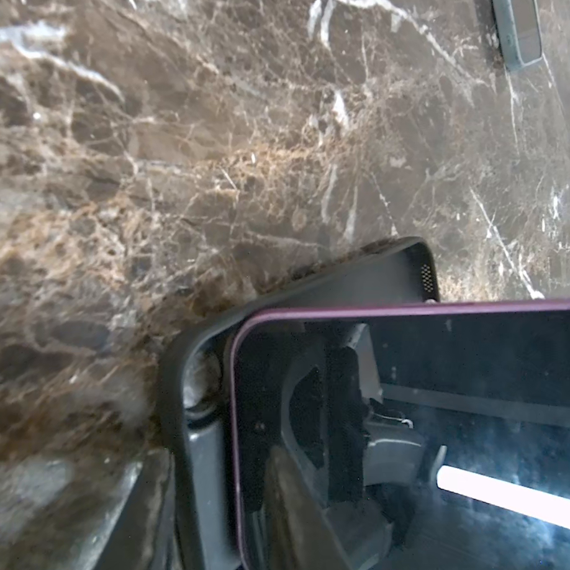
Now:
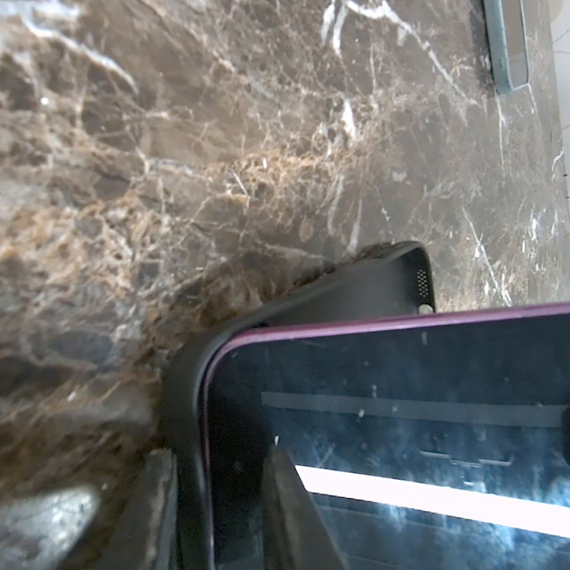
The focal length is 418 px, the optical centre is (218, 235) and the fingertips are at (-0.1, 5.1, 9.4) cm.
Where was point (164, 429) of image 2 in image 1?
[160, 411]
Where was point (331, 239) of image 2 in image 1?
[325, 227]
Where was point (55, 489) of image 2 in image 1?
[61, 462]
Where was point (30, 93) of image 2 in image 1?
[23, 110]
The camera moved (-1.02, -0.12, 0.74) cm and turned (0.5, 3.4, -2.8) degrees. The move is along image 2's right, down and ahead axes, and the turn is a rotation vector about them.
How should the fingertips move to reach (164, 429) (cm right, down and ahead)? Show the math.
Match in image 1: (160, 411)
Lens distortion: small
Corrected for the turn = (160, 411) rotated by (-0.5, -3.4, 2.8) degrees = (125, 414)
Parallax in x = 125 - 164 = -39 px
Pixels from centre = 125 - 218 = -93 px
Depth = (focal length · move right - pixels from centre · move ahead) / parallax = (418 · (-1.02) - (-93) · 0.74) / (-39) = (-426.36 - (-68.82)) / (-39) = -357.54 / (-39) = 9.2 cm
Right of the camera ≈ -1.2 cm
Down from the camera ≈ 4.0 cm
Offset = (right, down, depth) - fingertips = (-1.2, 4.0, 9.2) - (-0.1, 5.1, 9.4) = (-1.1, -1.1, -0.2) cm
Between the fingers? maybe
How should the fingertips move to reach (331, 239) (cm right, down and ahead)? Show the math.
Match in image 1: (325, 227)
Lens distortion: small
Corrected for the turn = (325, 227) rotated by (-0.5, -3.4, 2.8) degrees = (299, 235)
Parallax in x = 299 - 331 = -32 px
Pixels from centre = 299 - 218 = 81 px
Depth = (focal length · move right - pixels from centre · move ahead) / parallax = (418 · (-1.02) - 81 · 0.74) / (-32) = (-426.36 - 59.94) / (-32) = -486.3 / (-32) = 15.2 cm
Right of the camera = (x - centre x) · depth / focal length = (331 - 218) · 15.2 / 418 = 4.1 cm
Down from the camera = (y - centre y) · depth / focal length = (239 - 235) · 15.2 / 418 = 0.1 cm
Offset = (right, down, depth) - fingertips = (4.1, 0.1, 15.2) - (-0.1, 5.1, 9.4) = (4.2, -5.0, 5.8) cm
Between the fingers? no
